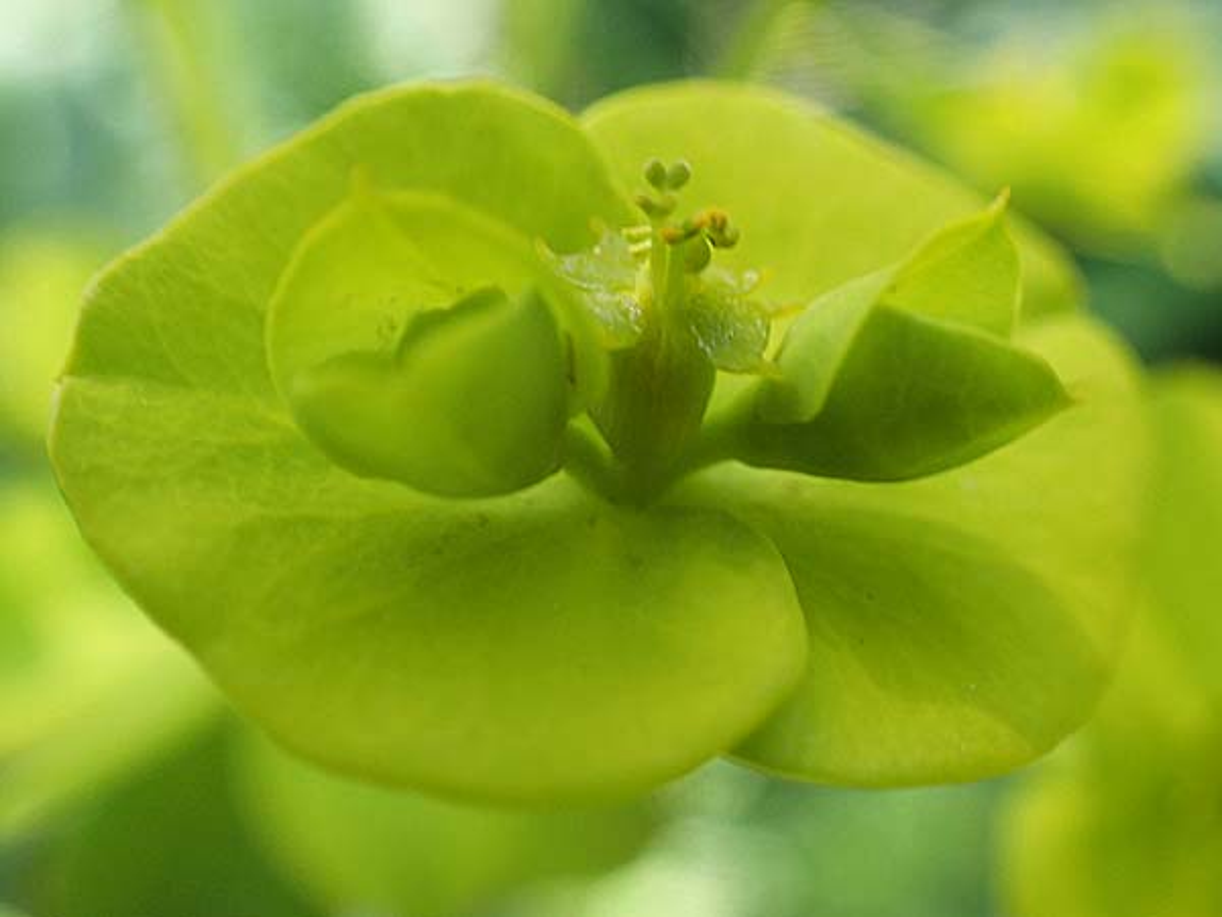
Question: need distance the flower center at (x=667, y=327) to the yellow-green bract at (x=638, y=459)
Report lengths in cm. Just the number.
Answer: 0.3

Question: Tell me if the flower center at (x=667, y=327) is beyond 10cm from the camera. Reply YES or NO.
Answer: NO.

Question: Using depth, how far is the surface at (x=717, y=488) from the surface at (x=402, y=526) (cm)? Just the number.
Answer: 0.7

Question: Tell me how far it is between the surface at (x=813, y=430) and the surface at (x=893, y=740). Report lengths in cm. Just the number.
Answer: 0.6

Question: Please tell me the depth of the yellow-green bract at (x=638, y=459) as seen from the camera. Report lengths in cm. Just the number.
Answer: 5.3

